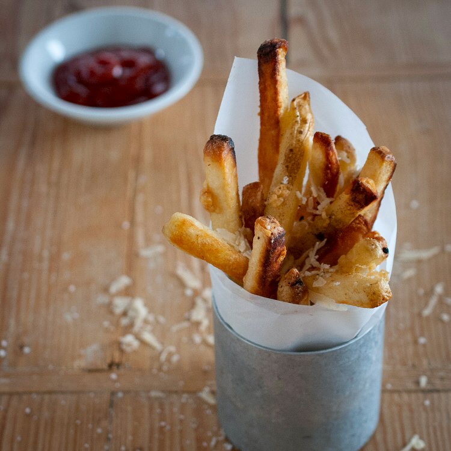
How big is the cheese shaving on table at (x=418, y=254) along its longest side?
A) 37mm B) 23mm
B
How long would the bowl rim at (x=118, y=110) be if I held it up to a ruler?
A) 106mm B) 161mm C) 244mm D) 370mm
A
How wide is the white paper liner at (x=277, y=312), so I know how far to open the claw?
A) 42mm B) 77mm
B
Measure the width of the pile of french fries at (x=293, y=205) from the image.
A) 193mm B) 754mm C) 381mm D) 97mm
D
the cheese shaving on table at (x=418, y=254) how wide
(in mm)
6mm.
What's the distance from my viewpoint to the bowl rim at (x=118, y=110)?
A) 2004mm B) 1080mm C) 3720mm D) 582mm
D
